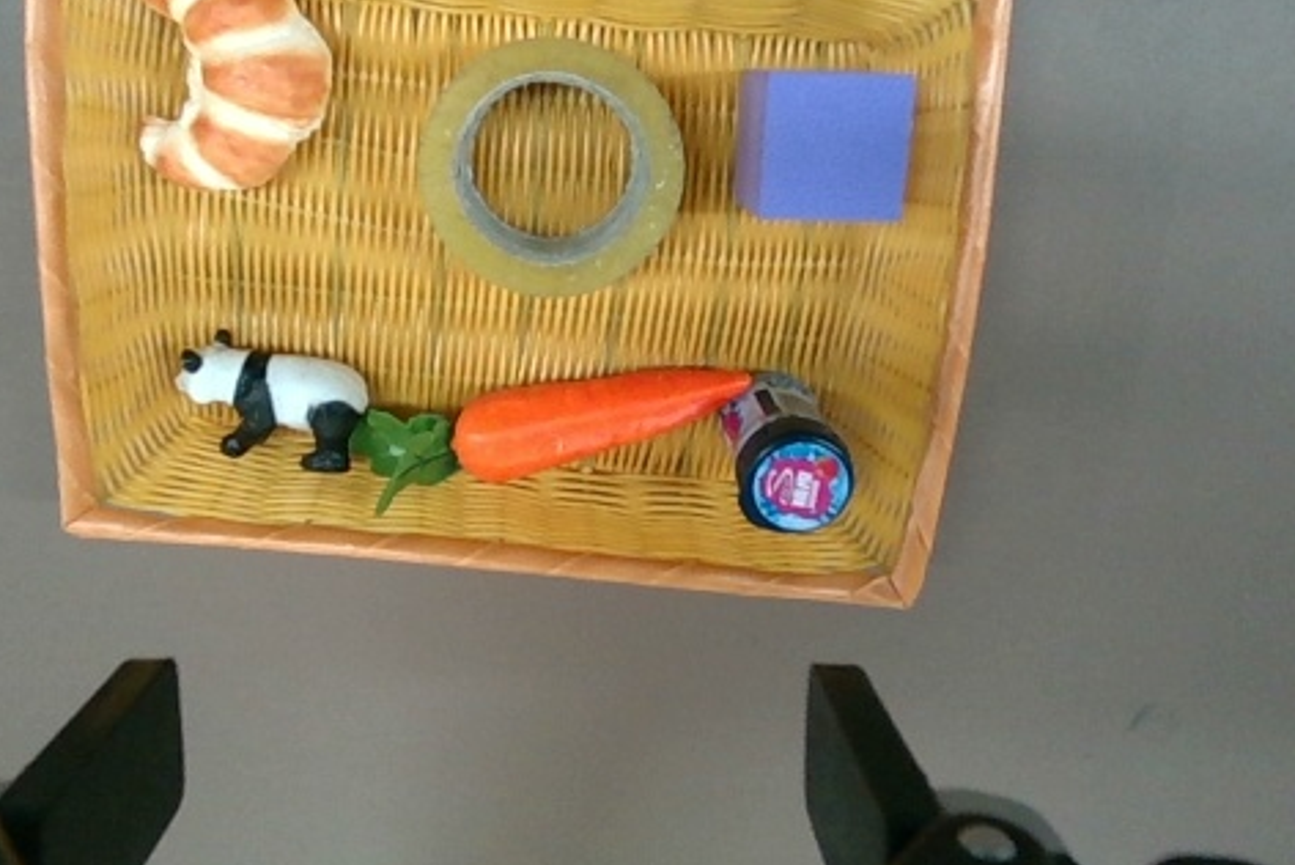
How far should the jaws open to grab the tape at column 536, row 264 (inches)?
approx. 4.4 inches
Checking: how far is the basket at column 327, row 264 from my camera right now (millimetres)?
approx. 509 millimetres
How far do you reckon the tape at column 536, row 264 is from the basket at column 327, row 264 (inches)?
approx. 4.4 inches
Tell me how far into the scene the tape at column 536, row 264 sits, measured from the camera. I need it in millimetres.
approx. 462 millimetres
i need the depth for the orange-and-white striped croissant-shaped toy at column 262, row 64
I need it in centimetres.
approx. 43.9 centimetres
